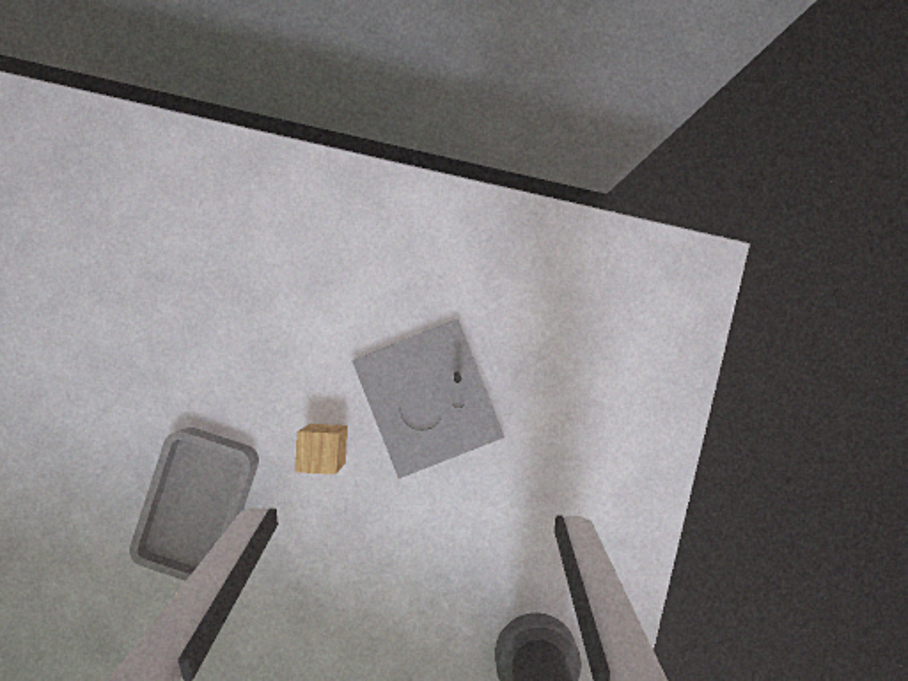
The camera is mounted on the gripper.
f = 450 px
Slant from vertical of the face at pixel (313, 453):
90°
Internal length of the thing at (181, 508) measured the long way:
13.1 centimetres
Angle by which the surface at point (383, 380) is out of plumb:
90°
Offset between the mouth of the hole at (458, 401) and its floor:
0.4 centimetres
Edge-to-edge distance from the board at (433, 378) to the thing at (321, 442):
3.2 centimetres
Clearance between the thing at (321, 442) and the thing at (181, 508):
5.3 centimetres
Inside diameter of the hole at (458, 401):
1.4 centimetres
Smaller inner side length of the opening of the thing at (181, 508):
7.7 centimetres
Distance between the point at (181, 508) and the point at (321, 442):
18.1 centimetres
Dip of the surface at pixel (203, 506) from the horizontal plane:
0°
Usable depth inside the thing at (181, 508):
1.3 centimetres
